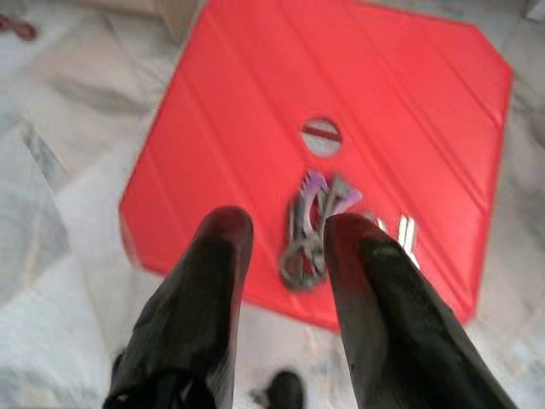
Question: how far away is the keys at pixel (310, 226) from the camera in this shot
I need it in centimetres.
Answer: 23.5 centimetres.

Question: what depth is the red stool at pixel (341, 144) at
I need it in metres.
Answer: 0.259 metres.

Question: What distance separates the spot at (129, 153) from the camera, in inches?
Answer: 29.7 inches.

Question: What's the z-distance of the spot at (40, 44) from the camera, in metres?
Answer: 0.841 metres.

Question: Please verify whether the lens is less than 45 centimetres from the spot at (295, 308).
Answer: Yep.

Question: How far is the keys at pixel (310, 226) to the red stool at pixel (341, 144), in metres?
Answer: 0.070 metres.

